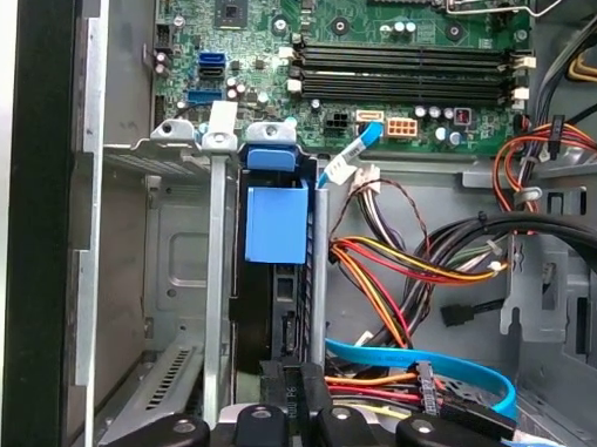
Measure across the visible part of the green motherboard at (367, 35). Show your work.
Real size ~ 24.4 cm
Opposite edges: (157, 35), (529, 35)
Apparent size = 529 - 157 = 372 px
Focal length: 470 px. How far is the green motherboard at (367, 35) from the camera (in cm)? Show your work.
Distance from the camera = focal length * real size / apparent size = 470 * 24.4 / 372 = 30.8 cm
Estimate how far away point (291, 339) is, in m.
0.167
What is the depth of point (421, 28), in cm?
30.4
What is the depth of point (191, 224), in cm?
31.8
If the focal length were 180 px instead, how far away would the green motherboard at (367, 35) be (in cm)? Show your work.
Distance from the camera = focal length * real size / apparent size = 180 * 24.4 / 372 = 11.8 cm
